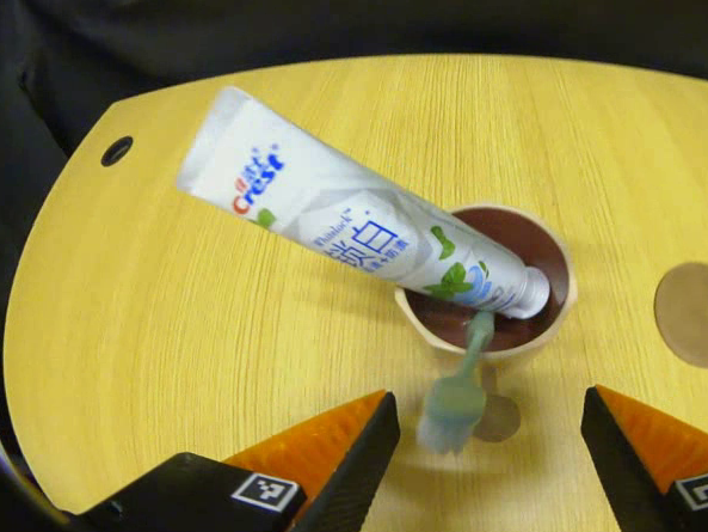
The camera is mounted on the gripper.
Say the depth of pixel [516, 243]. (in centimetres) Around 17.7 cm.
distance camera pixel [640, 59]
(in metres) That's 0.297 m.
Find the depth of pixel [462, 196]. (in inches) 11.2 in.
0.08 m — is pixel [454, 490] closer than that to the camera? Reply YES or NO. NO
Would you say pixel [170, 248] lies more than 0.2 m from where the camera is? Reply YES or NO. YES
